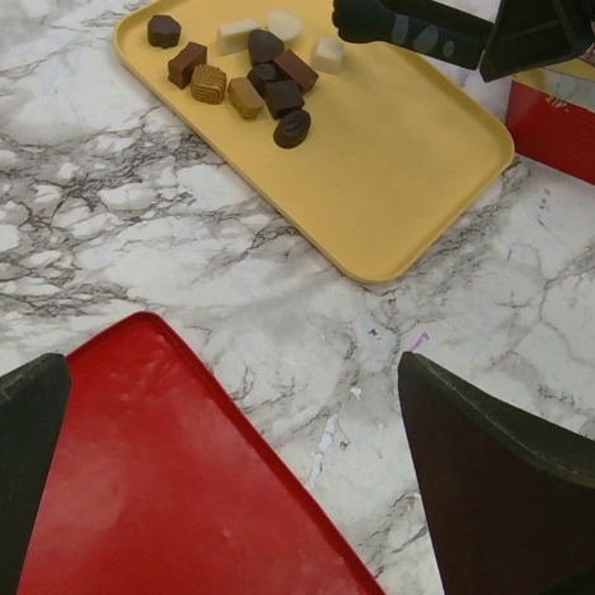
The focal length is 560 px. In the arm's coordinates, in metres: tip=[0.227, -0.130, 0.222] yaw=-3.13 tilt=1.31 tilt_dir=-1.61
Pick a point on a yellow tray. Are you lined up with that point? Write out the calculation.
Yellow tray: pixel (406, 152)
Going straight down, the gripper lands at: (183, 469)
Gap right in the image: about 0.174 m
Gap up in the image: about 0.257 m
Image right, in the arm's axes = (cos(yaw), sin(yaw)) = (cos(-3.13), sin(-3.13)) = (-1.000, -0.012)
Image up, in the arm's axes = (-sin(yaw), cos(yaw)) = (0.012, -1.000)
Move = gap right * image right + gap up * image up = 0.174 * (-1.000, -0.012) + 0.257 * (0.012, -1.000) = (-0.171, -0.259) m
New position = tip + move = (0.227, -0.130) + (-0.171, -0.259) = (0.056, -0.389) m
Length of the move = sqrt((-0.171)^2 + (-0.259)^2) = 0.310 m
Lined up (within 0.02 m)? 0.310 >= 0.02, so no
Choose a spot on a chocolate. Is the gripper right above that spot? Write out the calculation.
Chocolate: pixel (191, 56)
Going straight down, the gripper lands at: (183, 469)
Gap right in the image: about -0.010 m
Gap up in the image: about 0.310 m
Image right, in the arm's axes = (cos(yaw), sin(yaw)) = (cos(-3.13), sin(-3.13)) = (-1.000, -0.012)
Image up, in the arm's axes = (-sin(yaw), cos(yaw)) = (0.012, -1.000)
Move = gap right * image right + gap up * image up = -0.010 * (-1.000, -0.012) + 0.310 * (0.012, -1.000) = (0.014, -0.310) m
New position = tip + move = (0.227, -0.130) + (0.014, -0.310) = (0.241, -0.440) m
Length of the move = sqrt(0.014^2 + (-0.310)^2) = 0.310 m
Lined up (within 0.02 m)? 0.310 >= 0.02, so no
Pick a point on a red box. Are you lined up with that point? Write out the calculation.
Red box: pixel (567, 137)
Going straight down, the gripper lands at: (183, 469)
Gap right in the image: about 0.306 m
Gap up in the image: about 0.266 m
Image right, in the arm's axes = (cos(yaw), sin(yaw)) = (cos(-3.13), sin(-3.13)) = (-1.000, -0.012)
Image up, in the arm's axes = (-sin(yaw), cos(yaw)) = (0.012, -1.000)
Move = gap right * image right + gap up * image up = 0.306 * (-1.000, -0.012) + 0.266 * (0.012, -1.000) = (-0.303, -0.270) m
New position = tip + move = (0.227, -0.130) + (-0.303, -0.270) = (-0.076, -0.400) m
Length of the move = sqrt((-0.303)^2 + (-0.270)^2) = 0.406 m
Lined up (within 0.02 m)? 0.406 >= 0.02, so no
